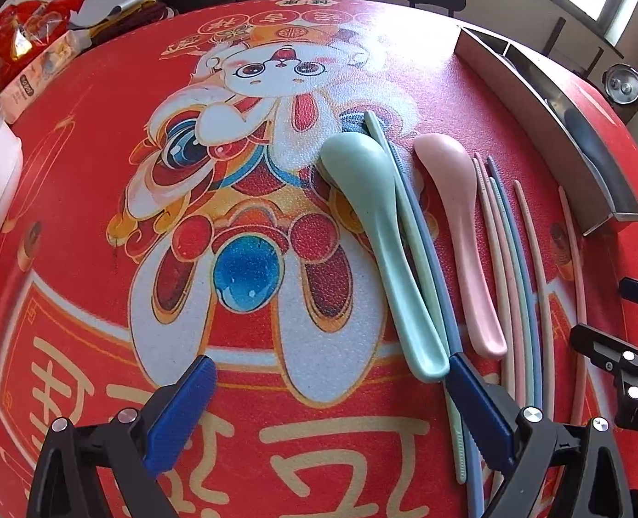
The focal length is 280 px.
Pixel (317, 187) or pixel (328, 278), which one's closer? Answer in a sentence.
From the camera's viewpoint, the closer of pixel (328, 278) and pixel (317, 187) is pixel (328, 278).
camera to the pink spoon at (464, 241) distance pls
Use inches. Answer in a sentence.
The pink spoon at (464, 241) has a depth from the camera of 5.3 in.
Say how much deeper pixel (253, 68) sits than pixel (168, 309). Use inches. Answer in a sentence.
Along the optical axis, pixel (253, 68) is offset behind pixel (168, 309) by 3.4 in.
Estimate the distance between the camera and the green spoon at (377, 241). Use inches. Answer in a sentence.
The estimated depth of the green spoon at (377, 241) from the camera is 5.2 in.
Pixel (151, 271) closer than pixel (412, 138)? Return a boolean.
True
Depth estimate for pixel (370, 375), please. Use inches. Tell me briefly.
The photo places pixel (370, 375) at a depth of 4.5 in.
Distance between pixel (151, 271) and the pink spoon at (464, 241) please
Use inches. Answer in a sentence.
Pixel (151, 271) and the pink spoon at (464, 241) sit about 6.5 in from each other.
